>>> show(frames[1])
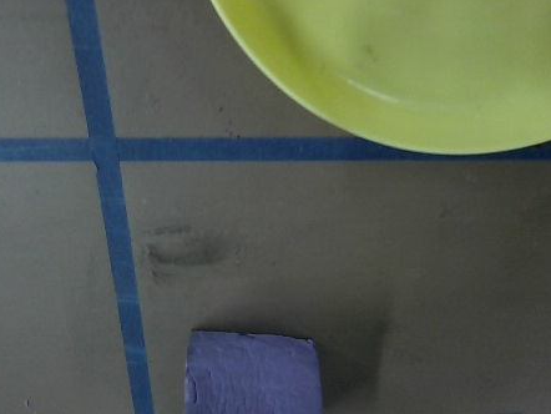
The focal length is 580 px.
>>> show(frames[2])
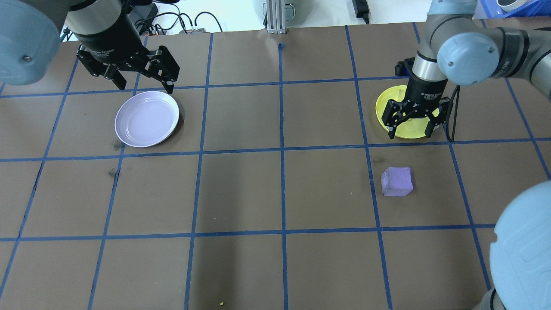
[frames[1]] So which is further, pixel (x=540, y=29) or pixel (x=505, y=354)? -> pixel (x=505, y=354)
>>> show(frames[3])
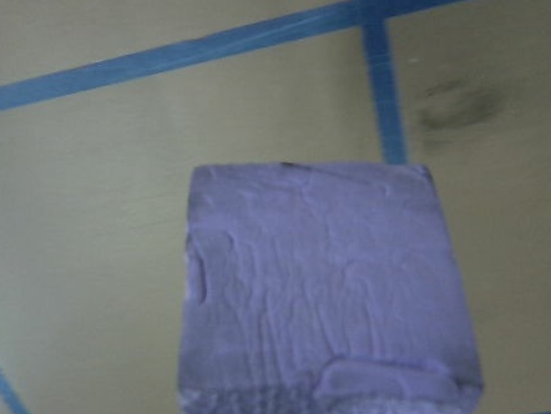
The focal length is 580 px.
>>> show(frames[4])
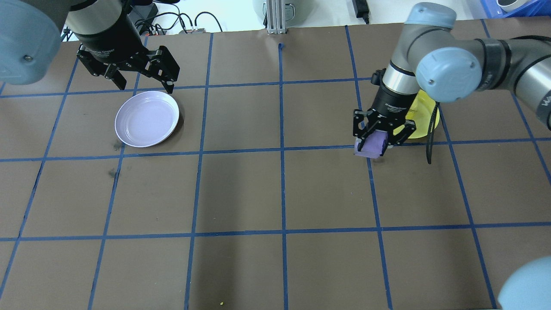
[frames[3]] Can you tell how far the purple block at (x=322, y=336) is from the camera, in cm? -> 11.5 centimetres
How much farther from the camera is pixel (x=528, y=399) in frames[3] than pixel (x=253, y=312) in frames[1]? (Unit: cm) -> 5.3 centimetres
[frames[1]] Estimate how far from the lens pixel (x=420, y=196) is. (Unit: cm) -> 23.1 centimetres
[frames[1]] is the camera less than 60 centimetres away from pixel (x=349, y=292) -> yep
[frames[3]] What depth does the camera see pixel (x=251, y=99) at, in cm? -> 23.6 centimetres
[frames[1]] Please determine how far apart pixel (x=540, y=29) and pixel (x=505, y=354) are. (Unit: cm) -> 15.2 centimetres
